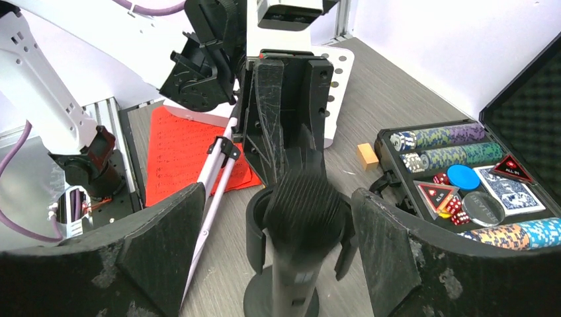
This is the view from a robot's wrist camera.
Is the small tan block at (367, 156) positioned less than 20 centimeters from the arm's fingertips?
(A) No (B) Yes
(A)
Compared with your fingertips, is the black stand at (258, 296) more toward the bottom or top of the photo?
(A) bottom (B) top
(A)
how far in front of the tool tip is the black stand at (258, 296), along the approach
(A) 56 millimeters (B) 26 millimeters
(B)
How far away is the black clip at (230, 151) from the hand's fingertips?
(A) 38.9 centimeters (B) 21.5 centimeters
(A)
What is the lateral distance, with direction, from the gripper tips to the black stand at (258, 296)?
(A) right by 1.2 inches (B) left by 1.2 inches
(B)
